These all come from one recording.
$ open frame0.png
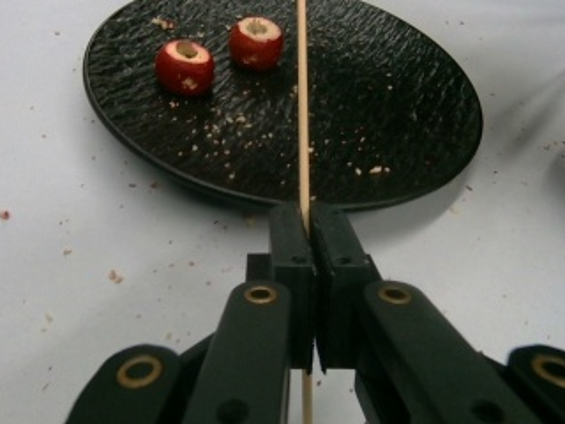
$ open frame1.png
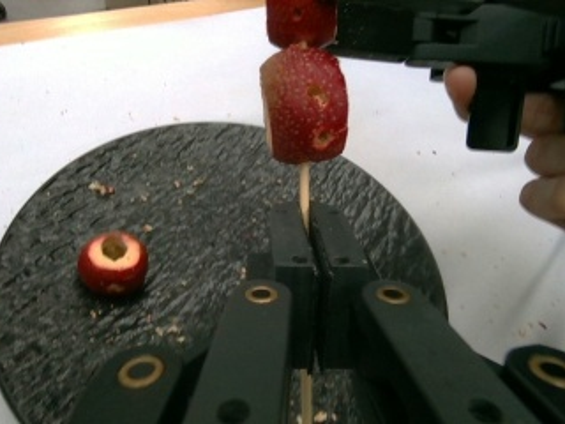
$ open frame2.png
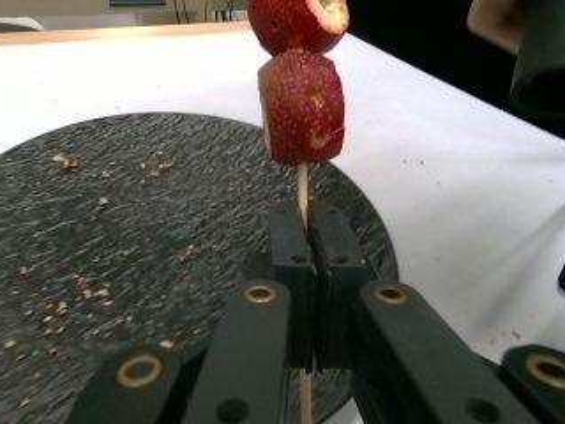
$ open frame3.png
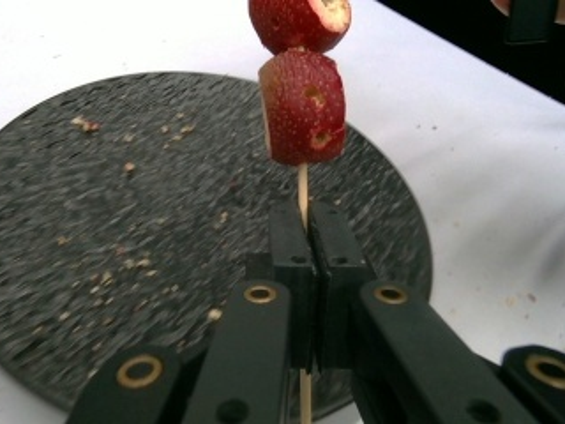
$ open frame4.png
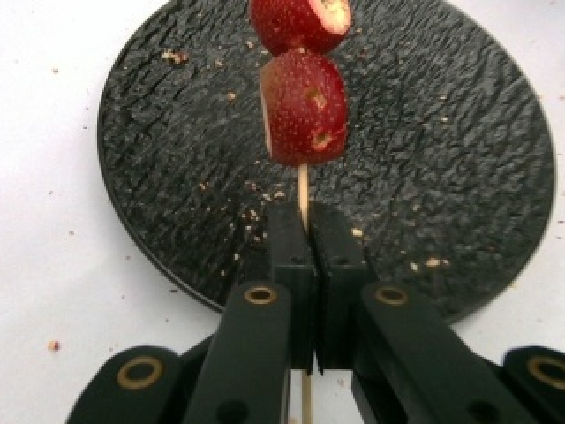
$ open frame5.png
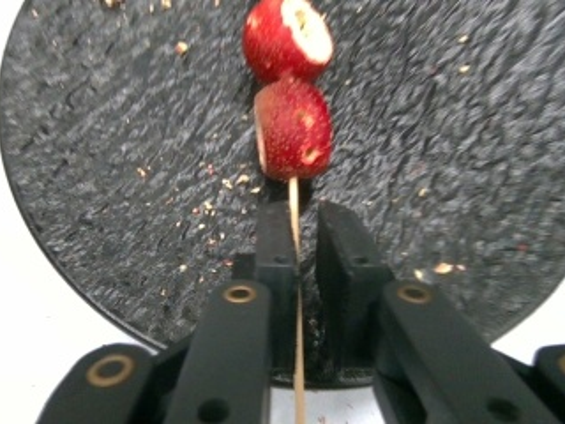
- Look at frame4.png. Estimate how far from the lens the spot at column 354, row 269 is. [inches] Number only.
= 3.1
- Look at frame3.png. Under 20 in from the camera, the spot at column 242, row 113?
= yes
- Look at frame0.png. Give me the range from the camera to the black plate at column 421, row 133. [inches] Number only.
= 7.8
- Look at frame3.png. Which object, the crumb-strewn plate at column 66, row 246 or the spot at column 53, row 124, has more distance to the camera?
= spot at column 53, row 124
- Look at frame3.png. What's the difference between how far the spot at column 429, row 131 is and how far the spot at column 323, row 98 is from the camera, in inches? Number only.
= 8.6
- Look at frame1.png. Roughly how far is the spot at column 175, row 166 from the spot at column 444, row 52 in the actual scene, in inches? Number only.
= 6.1
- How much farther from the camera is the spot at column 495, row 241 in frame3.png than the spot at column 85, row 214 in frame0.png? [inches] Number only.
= 3.3
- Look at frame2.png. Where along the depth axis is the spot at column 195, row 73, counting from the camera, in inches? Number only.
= 14.2
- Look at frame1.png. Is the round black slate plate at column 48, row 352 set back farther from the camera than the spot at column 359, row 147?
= no
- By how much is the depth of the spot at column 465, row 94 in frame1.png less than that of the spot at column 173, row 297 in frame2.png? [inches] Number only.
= 0.9
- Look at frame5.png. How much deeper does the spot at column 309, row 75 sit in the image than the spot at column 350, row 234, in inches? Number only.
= 0.8
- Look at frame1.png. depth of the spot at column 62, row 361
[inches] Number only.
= 5.5
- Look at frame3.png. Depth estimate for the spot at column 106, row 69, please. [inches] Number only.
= 10.4
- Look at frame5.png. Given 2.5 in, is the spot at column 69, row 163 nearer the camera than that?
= no
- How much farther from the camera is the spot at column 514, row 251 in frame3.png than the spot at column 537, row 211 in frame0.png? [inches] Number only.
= 1.4
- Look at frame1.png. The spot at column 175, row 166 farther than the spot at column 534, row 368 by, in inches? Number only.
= 6.8
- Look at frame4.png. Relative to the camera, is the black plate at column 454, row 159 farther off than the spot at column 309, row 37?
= yes
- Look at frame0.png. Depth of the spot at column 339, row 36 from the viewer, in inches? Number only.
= 10.1
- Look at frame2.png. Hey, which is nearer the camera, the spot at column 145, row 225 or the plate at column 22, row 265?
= plate at column 22, row 265
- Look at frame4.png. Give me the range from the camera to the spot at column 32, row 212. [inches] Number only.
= 6.6
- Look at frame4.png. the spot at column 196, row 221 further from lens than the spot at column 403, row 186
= no
